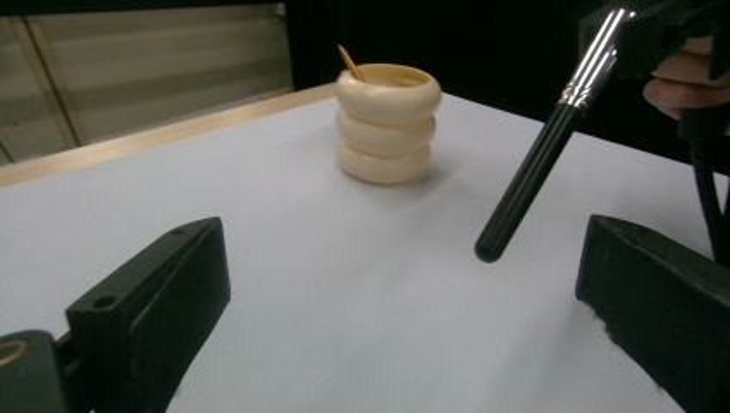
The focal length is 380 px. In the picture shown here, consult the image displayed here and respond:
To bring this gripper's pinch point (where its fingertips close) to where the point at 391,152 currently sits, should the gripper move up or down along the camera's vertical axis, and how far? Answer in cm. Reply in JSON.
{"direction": "up", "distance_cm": 6.0}

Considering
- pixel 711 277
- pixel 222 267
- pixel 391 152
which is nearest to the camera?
pixel 711 277

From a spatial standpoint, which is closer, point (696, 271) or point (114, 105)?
point (696, 271)

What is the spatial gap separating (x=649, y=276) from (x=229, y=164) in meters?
0.390

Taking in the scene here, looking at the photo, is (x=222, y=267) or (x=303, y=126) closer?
(x=222, y=267)

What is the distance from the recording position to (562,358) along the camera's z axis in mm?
228

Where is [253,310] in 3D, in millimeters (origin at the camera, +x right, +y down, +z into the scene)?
(-73, 68, 244)

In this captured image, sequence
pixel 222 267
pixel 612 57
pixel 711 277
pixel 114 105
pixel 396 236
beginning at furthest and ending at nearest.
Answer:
pixel 114 105
pixel 396 236
pixel 612 57
pixel 222 267
pixel 711 277

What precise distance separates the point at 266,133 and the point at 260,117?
102 millimetres

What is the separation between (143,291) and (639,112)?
1023mm

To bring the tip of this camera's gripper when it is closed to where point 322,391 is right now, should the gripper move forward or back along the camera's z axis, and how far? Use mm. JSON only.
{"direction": "forward", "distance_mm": 89}

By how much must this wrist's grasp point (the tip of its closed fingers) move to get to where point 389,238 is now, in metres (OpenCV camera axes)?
(0.011, 0.019, 0.200)

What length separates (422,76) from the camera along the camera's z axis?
376 mm

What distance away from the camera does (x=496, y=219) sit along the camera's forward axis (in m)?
0.159

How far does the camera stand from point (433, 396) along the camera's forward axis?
0.204 meters

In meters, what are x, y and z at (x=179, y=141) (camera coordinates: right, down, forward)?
(-0.218, -0.077, 0.437)

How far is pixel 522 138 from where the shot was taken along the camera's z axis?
1.635ft

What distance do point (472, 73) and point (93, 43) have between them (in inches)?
48.65

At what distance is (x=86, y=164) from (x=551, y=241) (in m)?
0.494

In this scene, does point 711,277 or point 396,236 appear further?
point 396,236

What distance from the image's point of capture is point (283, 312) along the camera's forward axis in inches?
9.64

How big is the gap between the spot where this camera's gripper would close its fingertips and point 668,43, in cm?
14.6

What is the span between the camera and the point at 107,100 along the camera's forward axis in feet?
4.336

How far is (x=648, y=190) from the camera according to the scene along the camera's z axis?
1.323 ft

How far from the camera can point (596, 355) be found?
230 millimetres

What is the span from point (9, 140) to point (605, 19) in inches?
61.88

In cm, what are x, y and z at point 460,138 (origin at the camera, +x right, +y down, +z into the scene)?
(12.5, -9.0, 48.9)
